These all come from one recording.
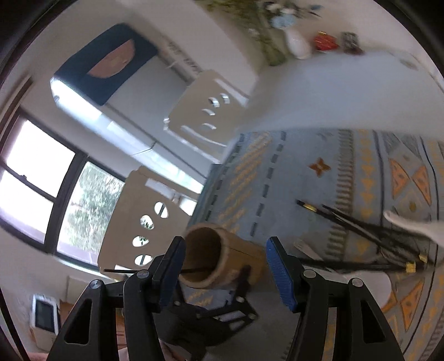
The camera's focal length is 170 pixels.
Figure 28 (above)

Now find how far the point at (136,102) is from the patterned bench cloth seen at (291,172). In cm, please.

90.8

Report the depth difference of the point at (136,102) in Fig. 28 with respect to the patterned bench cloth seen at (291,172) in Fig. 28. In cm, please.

44.5

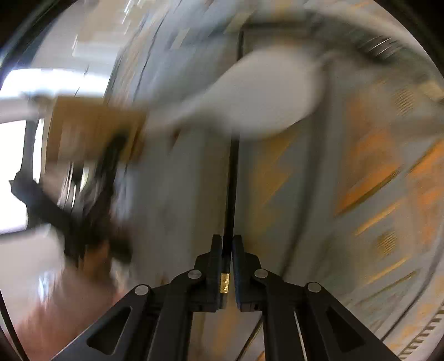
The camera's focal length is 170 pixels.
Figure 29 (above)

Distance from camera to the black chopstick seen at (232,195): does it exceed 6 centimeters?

yes

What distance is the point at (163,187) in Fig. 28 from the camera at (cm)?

52.8

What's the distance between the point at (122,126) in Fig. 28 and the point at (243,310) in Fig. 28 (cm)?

96.1

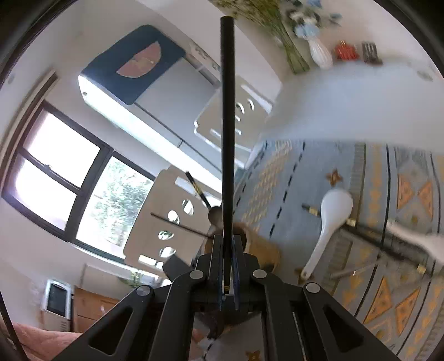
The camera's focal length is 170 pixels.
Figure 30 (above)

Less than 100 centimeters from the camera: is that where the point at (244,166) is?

yes

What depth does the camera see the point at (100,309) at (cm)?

106.1

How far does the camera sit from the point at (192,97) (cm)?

95.9

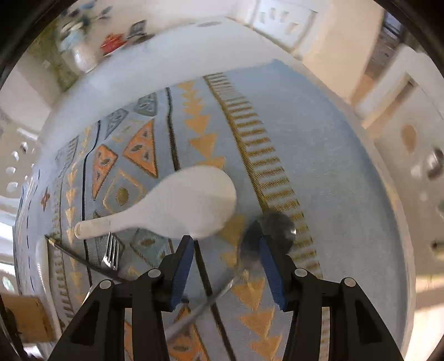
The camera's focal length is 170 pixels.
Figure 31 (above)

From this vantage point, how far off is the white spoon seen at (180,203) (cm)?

13.7

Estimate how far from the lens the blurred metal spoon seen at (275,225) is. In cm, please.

12.6

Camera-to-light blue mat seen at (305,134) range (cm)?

16.0

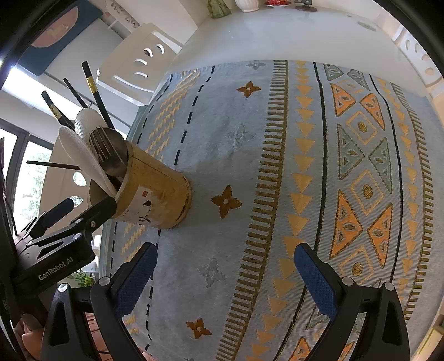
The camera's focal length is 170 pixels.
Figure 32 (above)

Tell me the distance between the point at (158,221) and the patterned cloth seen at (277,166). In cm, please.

17.5

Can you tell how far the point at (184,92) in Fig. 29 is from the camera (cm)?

15.1

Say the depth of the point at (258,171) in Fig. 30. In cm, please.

46.1

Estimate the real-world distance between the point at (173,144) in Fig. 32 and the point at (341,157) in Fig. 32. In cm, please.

27.6

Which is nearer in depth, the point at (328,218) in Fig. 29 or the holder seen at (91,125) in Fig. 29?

point at (328,218) in Fig. 29

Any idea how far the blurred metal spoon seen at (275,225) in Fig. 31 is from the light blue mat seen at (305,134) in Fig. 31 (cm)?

10.8

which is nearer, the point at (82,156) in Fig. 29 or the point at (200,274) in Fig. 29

point at (200,274) in Fig. 29

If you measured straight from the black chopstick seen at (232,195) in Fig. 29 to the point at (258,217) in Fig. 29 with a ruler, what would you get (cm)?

2.6

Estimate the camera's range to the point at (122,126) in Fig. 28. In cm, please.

74.7

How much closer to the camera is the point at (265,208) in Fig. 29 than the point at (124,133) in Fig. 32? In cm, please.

77.3

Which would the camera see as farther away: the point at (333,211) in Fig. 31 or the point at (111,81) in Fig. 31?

point at (111,81) in Fig. 31

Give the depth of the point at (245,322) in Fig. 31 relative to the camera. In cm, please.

11.1

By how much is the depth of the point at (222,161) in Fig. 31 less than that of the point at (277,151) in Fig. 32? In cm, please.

6.4

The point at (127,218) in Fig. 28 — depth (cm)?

45.3

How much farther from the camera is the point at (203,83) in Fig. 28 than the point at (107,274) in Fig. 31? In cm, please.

43.0

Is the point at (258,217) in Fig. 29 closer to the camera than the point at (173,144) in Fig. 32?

yes

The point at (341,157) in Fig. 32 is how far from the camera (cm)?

18.8

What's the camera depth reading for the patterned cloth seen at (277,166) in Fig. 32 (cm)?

21.8

